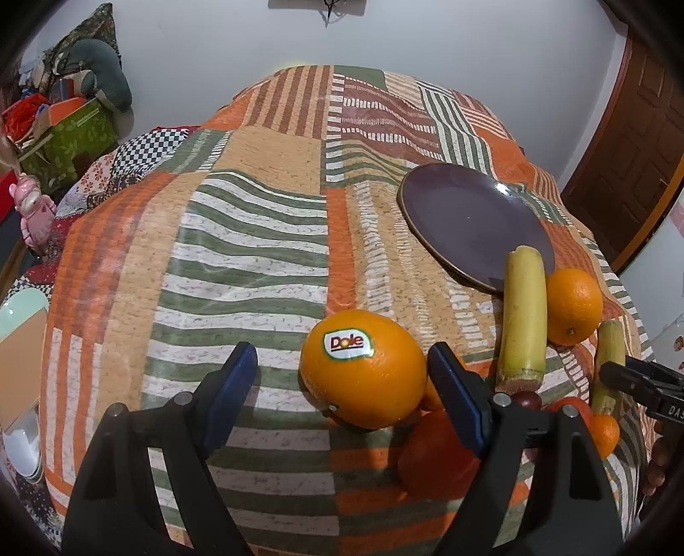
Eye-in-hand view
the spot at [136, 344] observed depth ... 13 centimetres.
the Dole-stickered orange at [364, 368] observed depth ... 9 centimetres.
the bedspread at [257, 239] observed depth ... 20 centimetres.
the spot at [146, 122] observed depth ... 89 centimetres.
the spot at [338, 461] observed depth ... 11 centimetres.
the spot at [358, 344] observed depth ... 10 centimetres.
